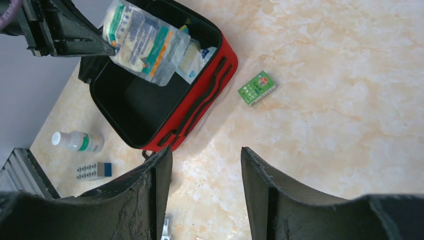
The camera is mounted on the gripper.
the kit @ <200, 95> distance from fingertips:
9.2 inches
